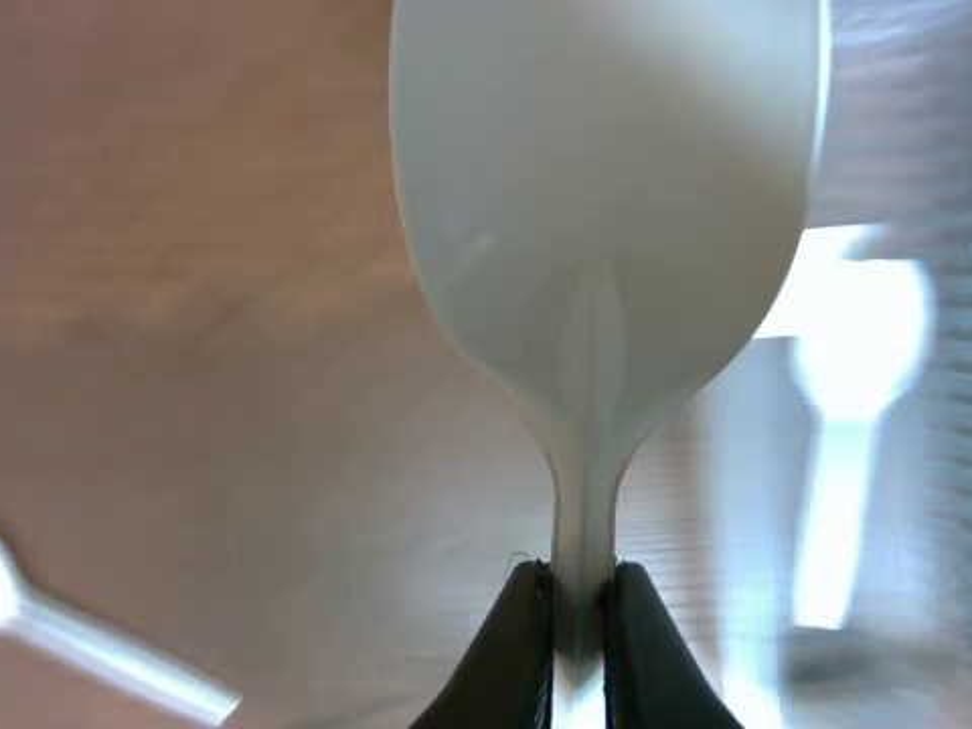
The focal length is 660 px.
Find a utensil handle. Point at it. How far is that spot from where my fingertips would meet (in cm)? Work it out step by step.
Where the fingertips would meet: at (565, 598), depth: about 9.5 cm
Utensil handle: at (92, 646), depth: about 29.6 cm
Ahead = object depth - fingertip depth = 29.6 - 9.5 = 20.1 cm
Right of the fingertips: about -21.8 cm
Down from the fingertips: about 9.4 cm
Straight-line distance = sqrt(ahead^2 + right^2 + down^2) = sqrt(20.1^2 + (-21.8)^2 + 9.4^2) = 31.1 cm
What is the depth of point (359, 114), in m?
0.290
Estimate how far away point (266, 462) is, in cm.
29.6
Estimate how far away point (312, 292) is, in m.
0.293
